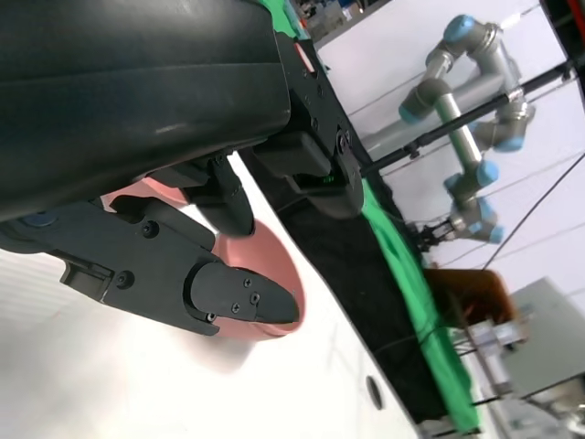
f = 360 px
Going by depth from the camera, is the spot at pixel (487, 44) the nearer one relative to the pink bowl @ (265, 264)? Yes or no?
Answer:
No
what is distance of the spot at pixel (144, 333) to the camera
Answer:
About 26.5 cm
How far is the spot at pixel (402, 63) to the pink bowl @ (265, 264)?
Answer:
About 181.5 cm
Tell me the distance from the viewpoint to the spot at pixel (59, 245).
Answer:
About 7.7 cm
